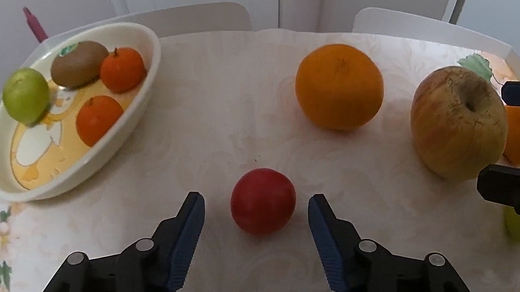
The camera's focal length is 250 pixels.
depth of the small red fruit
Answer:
0.107 m
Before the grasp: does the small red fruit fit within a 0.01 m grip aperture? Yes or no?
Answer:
no
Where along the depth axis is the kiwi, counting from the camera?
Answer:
0.171 m
